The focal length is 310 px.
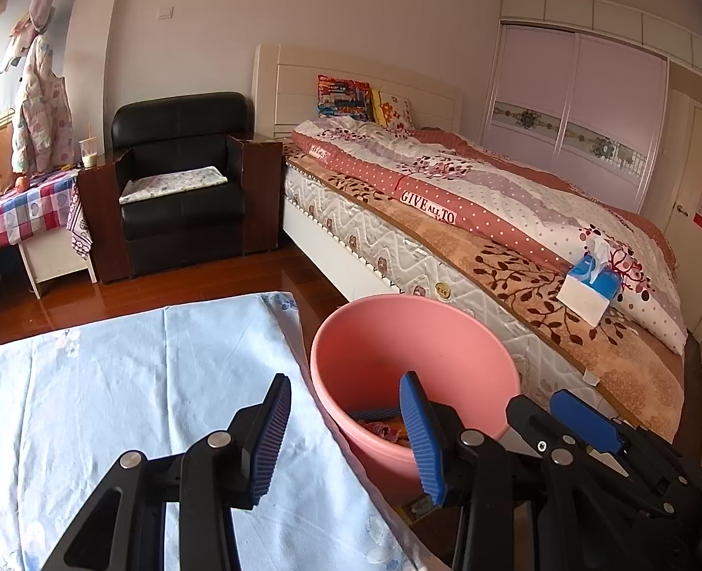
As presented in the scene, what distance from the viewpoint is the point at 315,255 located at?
49.18 inches

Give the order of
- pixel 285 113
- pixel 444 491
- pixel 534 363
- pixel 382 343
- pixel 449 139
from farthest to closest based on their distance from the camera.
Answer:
pixel 449 139, pixel 285 113, pixel 534 363, pixel 382 343, pixel 444 491

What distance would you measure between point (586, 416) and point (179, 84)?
83.12 inches

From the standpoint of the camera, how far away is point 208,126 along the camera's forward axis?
1.44m

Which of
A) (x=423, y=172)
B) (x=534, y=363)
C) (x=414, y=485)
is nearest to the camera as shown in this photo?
(x=414, y=485)

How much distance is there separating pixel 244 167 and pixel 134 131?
30.84 inches

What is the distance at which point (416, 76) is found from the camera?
6.486ft

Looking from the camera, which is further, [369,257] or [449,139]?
[449,139]

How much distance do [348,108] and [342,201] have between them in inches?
43.52

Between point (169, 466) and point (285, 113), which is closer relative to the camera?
point (169, 466)

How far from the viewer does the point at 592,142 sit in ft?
5.96

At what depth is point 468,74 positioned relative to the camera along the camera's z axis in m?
2.25

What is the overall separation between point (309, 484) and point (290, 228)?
1.30m

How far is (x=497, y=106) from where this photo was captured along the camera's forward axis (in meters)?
2.52

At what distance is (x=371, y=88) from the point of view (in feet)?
5.97

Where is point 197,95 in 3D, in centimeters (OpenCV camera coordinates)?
(-87.8, -111.5, 139.4)

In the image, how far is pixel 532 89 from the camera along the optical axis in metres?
2.13

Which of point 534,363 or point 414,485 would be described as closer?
point 414,485

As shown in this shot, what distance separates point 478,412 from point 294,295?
99.9cm

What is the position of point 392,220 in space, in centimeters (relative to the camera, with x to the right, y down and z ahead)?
(10.7, -16.9, 79.3)

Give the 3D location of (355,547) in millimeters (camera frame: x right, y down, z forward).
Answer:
(4, 188, 166)

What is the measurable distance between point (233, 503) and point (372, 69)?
2329 millimetres

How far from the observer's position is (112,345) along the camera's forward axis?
286mm
